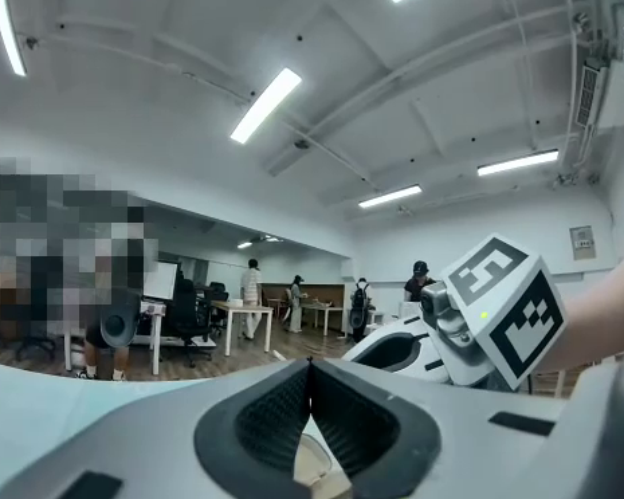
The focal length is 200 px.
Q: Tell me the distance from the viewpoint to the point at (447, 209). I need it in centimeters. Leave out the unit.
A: 382
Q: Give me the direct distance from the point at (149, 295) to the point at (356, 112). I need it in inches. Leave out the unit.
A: 132
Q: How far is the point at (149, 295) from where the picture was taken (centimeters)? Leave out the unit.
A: 170
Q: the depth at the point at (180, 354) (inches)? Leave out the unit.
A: 87
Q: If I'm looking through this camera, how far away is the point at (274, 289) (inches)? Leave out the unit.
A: 234
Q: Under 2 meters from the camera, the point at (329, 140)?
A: No
